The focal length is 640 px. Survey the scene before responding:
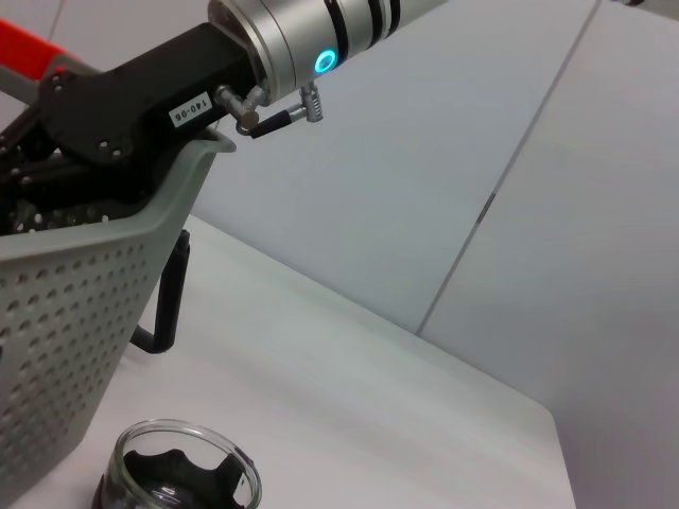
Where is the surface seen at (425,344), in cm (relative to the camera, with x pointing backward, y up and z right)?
(-87.4, -11.5, 12.7)

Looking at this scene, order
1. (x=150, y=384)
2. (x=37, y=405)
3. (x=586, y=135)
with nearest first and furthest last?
(x=37, y=405), (x=150, y=384), (x=586, y=135)

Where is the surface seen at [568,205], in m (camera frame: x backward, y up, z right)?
(-0.825, 0.068, 0.299)

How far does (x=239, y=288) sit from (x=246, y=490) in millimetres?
407

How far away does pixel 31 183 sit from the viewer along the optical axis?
11.79 inches

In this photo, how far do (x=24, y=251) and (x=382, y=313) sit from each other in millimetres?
738

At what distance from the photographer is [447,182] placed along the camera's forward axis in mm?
863

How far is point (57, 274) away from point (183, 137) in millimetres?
111

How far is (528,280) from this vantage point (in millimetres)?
849

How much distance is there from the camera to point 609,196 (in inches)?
31.91

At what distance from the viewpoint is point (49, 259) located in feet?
0.72

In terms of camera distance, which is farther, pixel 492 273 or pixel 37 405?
pixel 492 273

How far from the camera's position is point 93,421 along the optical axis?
15.35 inches

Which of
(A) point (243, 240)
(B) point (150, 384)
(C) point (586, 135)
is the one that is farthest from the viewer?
(A) point (243, 240)

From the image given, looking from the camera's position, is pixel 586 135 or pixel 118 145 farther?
pixel 586 135

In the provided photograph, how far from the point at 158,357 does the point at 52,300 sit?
27.0cm

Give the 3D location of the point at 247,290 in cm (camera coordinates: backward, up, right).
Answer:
(-74.1, -3.6, -9.7)

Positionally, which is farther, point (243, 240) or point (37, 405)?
point (243, 240)

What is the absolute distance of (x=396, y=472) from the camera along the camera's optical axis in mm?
506

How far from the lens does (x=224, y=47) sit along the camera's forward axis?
31.6 cm

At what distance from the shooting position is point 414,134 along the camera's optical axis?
864mm

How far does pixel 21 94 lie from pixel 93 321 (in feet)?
0.58

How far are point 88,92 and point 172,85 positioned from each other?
4.2cm
